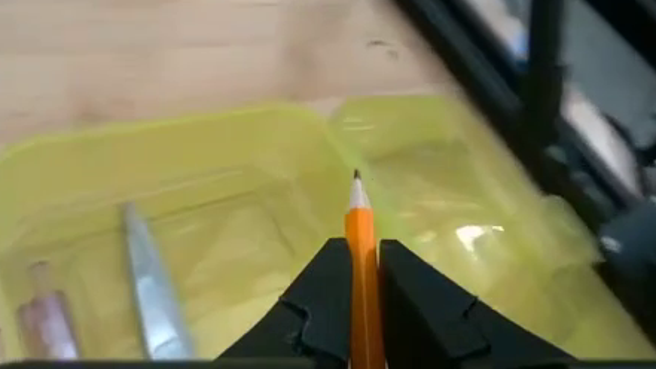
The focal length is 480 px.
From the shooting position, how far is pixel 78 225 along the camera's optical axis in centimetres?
17.5

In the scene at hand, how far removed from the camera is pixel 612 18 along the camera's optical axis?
623mm

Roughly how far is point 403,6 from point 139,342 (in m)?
0.326

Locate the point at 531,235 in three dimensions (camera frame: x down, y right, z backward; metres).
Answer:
(0.032, 0.127, -0.301)

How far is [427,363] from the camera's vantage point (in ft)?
0.237

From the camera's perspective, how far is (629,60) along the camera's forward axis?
2.055 feet

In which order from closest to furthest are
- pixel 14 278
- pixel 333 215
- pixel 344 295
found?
pixel 344 295, pixel 14 278, pixel 333 215

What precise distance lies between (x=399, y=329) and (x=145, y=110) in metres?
0.177

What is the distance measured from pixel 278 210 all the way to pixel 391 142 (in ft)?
0.323

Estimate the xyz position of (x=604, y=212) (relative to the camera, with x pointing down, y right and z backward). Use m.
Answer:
(0.018, 0.183, -0.321)

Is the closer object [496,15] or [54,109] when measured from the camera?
[54,109]

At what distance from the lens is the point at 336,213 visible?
223 millimetres

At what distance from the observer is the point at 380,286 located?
96mm

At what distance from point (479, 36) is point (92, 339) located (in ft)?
1.137

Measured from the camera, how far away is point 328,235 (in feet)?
0.742

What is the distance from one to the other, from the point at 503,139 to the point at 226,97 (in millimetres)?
203

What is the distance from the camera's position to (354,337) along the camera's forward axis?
8.8 centimetres

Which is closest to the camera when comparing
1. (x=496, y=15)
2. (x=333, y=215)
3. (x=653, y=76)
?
(x=333, y=215)

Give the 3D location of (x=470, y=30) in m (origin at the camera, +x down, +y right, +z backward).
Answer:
(-0.125, 0.115, -0.389)

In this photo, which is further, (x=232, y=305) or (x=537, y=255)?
(x=537, y=255)

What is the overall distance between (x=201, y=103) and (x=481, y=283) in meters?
0.174

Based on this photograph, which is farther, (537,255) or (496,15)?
(496,15)

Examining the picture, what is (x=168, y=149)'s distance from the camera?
186 millimetres
